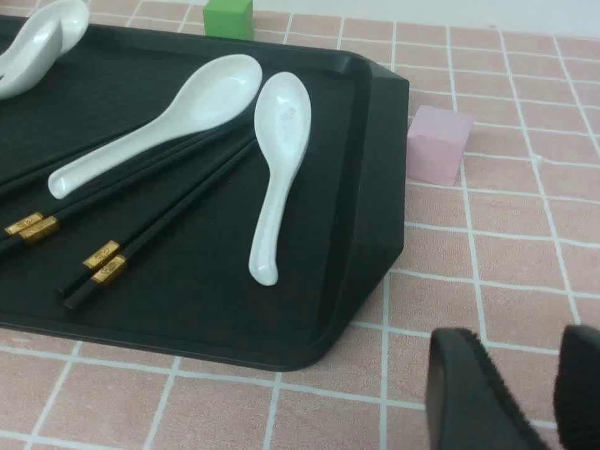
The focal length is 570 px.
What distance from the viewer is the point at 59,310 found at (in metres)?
0.292

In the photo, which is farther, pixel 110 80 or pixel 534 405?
pixel 110 80

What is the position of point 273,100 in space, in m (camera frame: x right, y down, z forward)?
(-0.018, -0.084, 0.386)

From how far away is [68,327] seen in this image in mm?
272

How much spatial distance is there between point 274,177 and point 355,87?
0.449 feet

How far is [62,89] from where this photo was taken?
0.440 meters

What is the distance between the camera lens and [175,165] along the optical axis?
14.88 inches

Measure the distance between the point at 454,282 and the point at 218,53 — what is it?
0.284 m

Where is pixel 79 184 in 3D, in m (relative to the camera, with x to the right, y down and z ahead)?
(-0.135, -0.025, 0.347)

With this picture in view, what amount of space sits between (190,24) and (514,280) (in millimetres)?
380

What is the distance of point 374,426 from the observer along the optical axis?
253 millimetres

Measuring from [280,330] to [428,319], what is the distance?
7.7 cm

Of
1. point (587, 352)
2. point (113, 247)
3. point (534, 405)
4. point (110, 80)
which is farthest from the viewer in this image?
point (110, 80)

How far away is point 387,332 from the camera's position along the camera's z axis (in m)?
0.289

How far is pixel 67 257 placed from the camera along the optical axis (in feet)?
1.041

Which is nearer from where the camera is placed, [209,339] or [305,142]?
[209,339]

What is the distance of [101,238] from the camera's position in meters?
0.327

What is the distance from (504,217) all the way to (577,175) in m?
0.072

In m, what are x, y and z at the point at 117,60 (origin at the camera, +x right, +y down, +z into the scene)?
(-0.152, -0.137, 0.473)

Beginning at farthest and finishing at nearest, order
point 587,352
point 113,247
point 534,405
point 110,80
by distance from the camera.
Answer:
point 110,80, point 113,247, point 534,405, point 587,352

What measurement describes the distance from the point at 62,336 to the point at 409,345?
170 millimetres

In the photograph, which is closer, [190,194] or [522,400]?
[522,400]

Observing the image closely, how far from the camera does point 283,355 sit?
0.265 m
